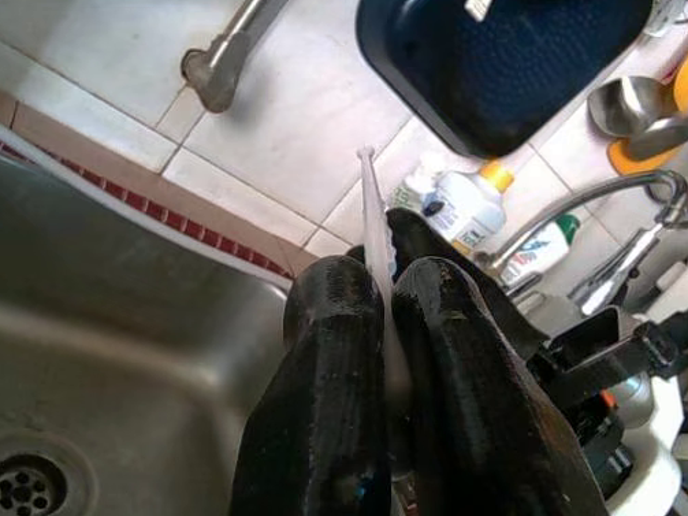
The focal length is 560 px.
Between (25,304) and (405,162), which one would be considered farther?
(405,162)

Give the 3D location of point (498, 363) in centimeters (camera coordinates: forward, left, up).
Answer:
(6.6, -1.9, -1.3)

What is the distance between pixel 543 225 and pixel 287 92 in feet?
1.24

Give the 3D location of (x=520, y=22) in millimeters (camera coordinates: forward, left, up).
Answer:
(517, -168, 224)

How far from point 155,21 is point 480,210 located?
37.7 centimetres

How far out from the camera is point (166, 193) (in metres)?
0.51

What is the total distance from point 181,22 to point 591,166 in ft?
1.77

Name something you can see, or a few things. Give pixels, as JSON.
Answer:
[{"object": "thin white stick", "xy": [375, 233]}]

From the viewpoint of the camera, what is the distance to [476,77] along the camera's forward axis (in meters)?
0.54

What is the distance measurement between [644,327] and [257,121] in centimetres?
42.9

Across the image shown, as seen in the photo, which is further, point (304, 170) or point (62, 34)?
point (304, 170)

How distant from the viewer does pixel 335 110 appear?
1.833 feet

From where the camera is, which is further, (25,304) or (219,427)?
(219,427)

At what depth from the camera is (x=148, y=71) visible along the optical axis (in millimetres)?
466

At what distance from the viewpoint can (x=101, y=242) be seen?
1.468ft

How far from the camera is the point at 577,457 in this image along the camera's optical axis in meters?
0.06

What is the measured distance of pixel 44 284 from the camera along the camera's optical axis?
0.45 m

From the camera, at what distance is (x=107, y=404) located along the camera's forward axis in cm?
47.9
